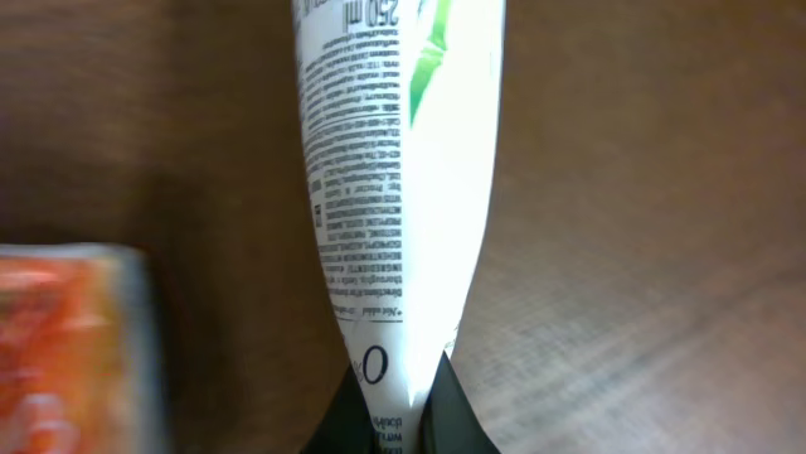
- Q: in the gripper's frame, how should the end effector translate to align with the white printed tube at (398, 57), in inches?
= 0.0 to the left, 2.7 up
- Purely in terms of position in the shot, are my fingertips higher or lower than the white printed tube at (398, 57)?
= lower
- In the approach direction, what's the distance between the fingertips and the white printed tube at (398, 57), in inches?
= 0.3
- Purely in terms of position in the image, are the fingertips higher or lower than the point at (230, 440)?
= higher
